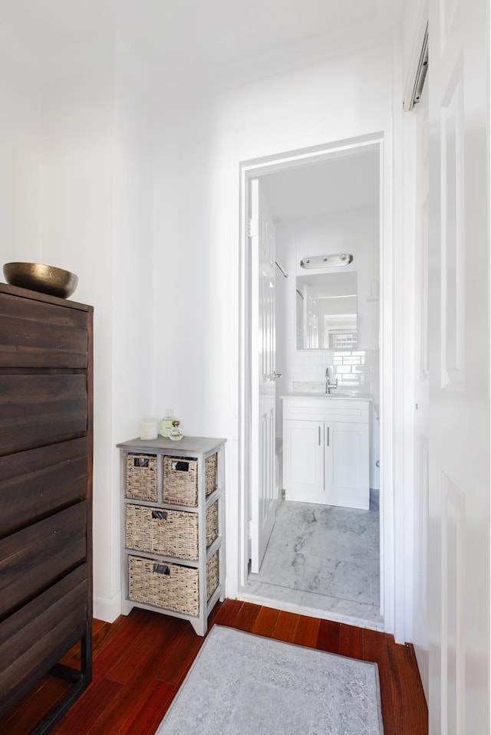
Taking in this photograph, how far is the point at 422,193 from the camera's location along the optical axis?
1.36 meters

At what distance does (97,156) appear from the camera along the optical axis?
5.57 ft

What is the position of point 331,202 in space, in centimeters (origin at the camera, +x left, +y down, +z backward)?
(-79, -150, -317)

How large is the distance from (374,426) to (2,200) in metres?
3.20

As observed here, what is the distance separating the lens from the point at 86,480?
1.31 metres

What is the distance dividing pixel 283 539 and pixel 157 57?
2917 mm

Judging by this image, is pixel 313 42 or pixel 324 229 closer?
pixel 313 42

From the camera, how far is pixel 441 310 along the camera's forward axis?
0.76m

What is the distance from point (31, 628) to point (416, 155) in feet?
7.34

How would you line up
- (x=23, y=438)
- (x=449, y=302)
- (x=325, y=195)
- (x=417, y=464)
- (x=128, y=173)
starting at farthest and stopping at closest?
(x=325, y=195)
(x=128, y=173)
(x=417, y=464)
(x=23, y=438)
(x=449, y=302)

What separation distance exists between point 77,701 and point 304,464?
2.15 m

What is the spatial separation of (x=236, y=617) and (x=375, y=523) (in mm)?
1403

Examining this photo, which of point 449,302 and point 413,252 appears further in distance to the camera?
point 413,252

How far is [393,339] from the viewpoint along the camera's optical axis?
5.12 feet

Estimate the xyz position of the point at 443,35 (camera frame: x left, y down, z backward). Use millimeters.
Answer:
(-424, -710, -744)

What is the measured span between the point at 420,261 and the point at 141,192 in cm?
144

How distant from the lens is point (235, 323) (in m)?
1.80

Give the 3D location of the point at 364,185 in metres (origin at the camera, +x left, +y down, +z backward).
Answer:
(-0.99, -1.51, -2.88)

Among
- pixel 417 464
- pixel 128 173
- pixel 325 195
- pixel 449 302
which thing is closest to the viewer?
pixel 449 302

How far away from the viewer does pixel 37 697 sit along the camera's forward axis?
1.25 meters

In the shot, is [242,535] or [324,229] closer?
[242,535]

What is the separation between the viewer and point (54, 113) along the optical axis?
180 cm

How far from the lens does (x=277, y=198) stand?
310 centimetres
